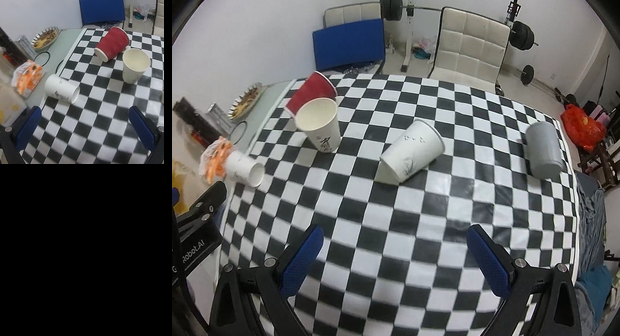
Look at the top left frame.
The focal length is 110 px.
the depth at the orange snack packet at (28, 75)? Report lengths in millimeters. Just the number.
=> 360
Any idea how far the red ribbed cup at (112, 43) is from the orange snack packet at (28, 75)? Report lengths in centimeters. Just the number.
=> 31.9
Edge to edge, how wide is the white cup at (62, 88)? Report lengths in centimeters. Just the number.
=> 6.4
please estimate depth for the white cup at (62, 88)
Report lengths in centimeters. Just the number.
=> 28.6
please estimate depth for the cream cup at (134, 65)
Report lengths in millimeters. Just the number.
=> 252
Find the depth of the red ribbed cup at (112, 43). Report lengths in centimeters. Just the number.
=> 32.4
